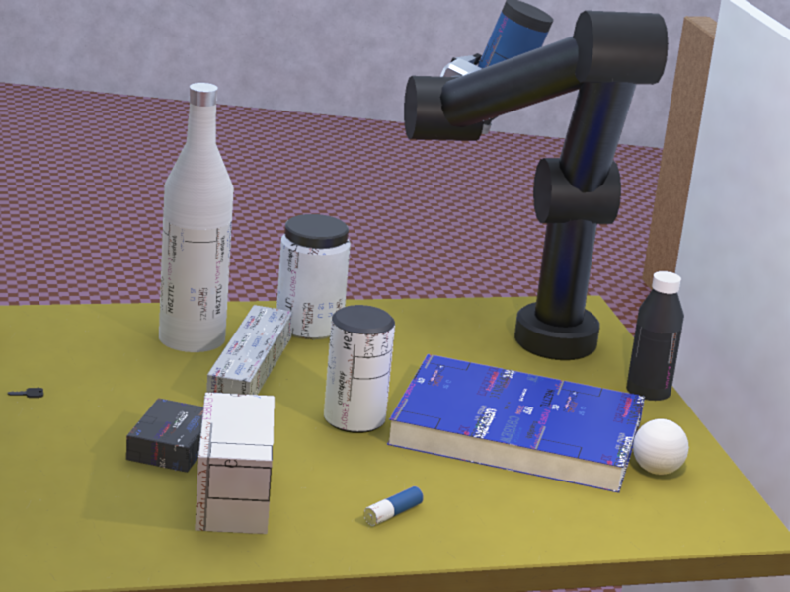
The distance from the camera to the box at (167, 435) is 173 cm.
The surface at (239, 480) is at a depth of 161 cm.
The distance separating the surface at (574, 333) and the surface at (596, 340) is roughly 4 cm.
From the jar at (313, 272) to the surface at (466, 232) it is 250 cm.
